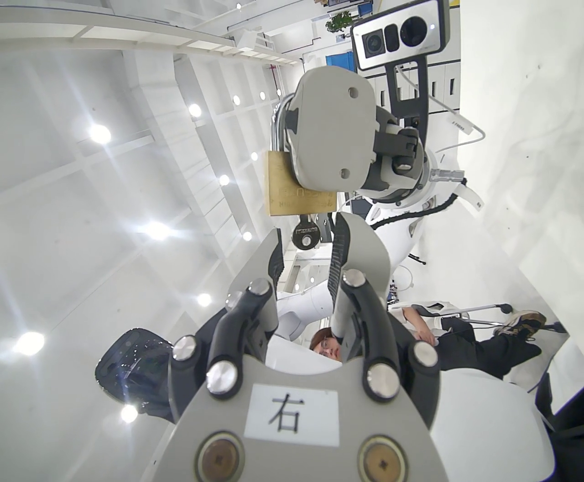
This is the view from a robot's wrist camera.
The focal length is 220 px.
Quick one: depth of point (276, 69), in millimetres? 5676 millimetres
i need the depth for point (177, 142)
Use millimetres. 3424 millimetres
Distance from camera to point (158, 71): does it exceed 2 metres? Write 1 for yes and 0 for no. 1
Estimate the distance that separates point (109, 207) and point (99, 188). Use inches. 10.5 inches
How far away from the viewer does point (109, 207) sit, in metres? 2.839 metres
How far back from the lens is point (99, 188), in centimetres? 273.1 centimetres
